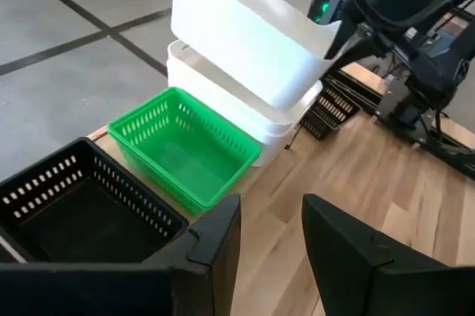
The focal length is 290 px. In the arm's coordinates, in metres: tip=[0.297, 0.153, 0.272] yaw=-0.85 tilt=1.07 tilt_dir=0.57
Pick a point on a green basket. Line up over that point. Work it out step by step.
Green basket: pixel (193, 153)
Spot straight below the gripper: below the picture
Gap right in the picture ≈ -0.035 m
Gap up in the picture ≈ 0.232 m
Picture right, in the arm's axes = (cos(yaw), sin(yaw)) = (cos(-0.85), sin(-0.85)) = (0.660, -0.751)
Picture up, in the arm's axes = (-sin(yaw), cos(yaw)) = (0.751, 0.660)
Move = gap right × picture right + gap up × picture up = -0.035 × (0.660, -0.751) + 0.232 × (0.751, 0.660) = (0.151, 0.179) m
New position = tip + move = (0.297, 0.153) + (0.151, 0.179) = (0.448, 0.332) m
Distance to move = √(0.151² + 0.179²) = 0.234 m
Lined up to begin with (within 0.02 m)? 0.234 ≥ 0.02, so no
